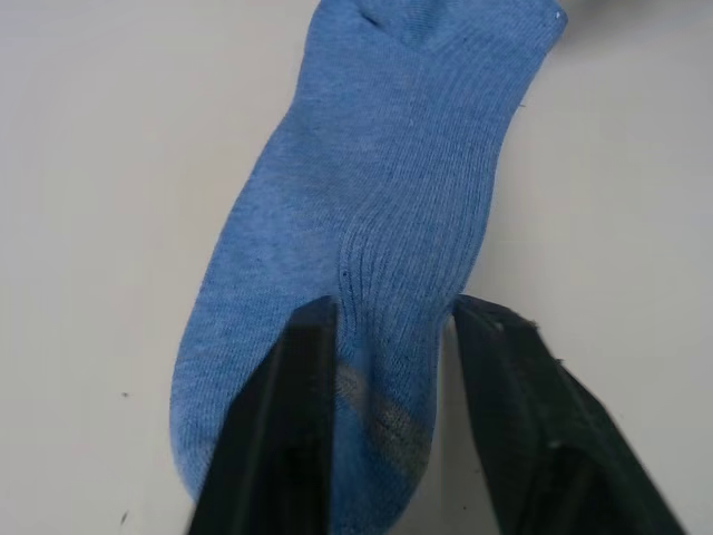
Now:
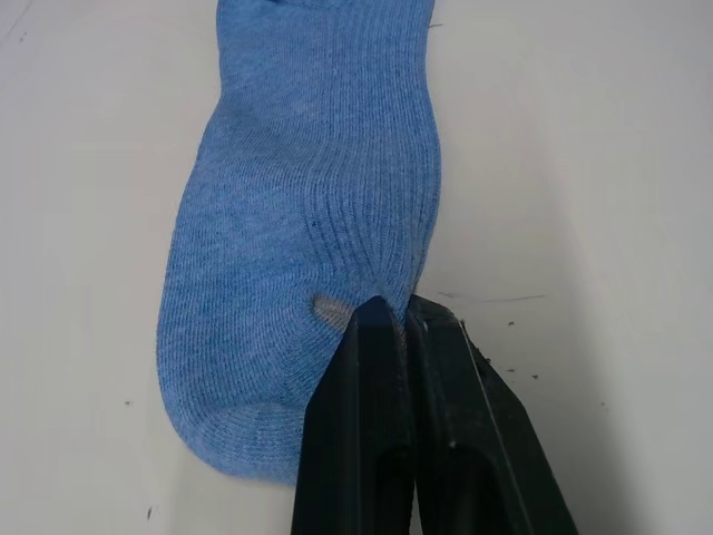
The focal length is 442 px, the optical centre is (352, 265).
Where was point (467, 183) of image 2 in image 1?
[510, 285]
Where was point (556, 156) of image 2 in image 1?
[600, 284]
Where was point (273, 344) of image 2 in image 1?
hidden
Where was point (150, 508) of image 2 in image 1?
[126, 514]
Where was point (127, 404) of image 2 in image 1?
[124, 395]
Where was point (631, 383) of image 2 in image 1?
out of view
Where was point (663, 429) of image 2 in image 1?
out of view
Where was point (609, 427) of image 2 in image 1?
out of view
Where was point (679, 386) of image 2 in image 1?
out of view
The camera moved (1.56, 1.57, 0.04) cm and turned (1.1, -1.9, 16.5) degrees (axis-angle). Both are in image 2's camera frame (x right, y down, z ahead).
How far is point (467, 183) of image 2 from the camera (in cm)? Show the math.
In image 1: (510, 285)
Lens distortion: small
With the camera's turn undone = (510, 285) rotated by (-1.1, 1.9, -16.5) degrees = (527, 245)
Disparity in y = 245 - 183 = 62 px
Pixels from centre = 245 - 265 = -20 px
Depth = (focal length · move down - pixels from centre · move ahead) / disparity = (442 · 1.57 - (-20) · 0.04) / 62 = (693.94 - (-0.8)) / 62 = 694.74 / 62 = 11.2 cm
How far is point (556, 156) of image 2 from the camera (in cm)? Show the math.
In image 1: (600, 284)
Lens distortion: small
With the camera's turn undone = (600, 284) rotated by (-1.1, 1.9, -16.5) degrees = (616, 218)
Disparity in y = 218 - 156 = 62 px
Pixels from centre = 218 - 265 = -47 px
Depth = (focal length · move down - pixels from centre · move ahead) / disparity = (442 · 1.57 - (-47) · 0.04) / 62 = (693.94 - (-1.88)) / 62 = 695.82 / 62 = 11.2 cm
